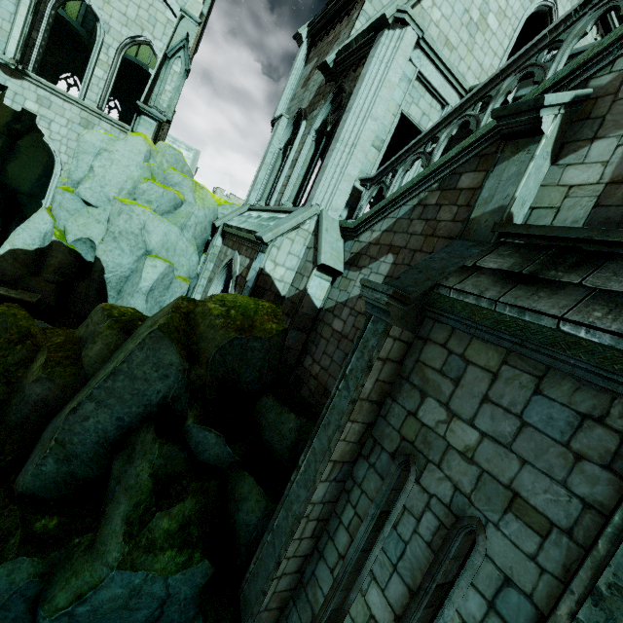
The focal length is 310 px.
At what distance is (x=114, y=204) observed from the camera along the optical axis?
12.5m

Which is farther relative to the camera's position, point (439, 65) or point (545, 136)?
point (439, 65)

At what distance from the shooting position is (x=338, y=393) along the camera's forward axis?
470cm

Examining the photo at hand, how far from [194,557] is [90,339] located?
459cm

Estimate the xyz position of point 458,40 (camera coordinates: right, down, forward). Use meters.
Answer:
(4.36, -8.07, 9.27)

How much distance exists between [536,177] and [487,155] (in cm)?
134

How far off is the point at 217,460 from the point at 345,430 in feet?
8.92

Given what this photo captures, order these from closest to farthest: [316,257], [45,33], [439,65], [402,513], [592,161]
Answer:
[402,513] < [592,161] < [316,257] < [439,65] < [45,33]

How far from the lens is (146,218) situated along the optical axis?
12.1 m

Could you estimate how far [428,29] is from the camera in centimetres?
877

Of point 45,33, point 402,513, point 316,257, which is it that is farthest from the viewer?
point 45,33

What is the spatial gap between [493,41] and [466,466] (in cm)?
1272

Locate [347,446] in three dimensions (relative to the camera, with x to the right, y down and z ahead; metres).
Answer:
(0.52, 1.96, 4.53)

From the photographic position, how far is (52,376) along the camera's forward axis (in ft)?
20.3

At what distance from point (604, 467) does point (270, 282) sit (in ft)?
24.3

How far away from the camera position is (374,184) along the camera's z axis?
8.16 meters

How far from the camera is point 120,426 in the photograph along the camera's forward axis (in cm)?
555

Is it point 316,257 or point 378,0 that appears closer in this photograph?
point 316,257

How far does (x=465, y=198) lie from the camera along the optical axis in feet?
19.0

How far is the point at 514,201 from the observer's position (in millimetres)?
4562

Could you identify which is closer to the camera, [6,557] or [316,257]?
[6,557]

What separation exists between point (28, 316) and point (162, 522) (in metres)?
5.84

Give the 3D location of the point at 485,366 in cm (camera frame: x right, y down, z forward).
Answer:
(202, 64, 362)
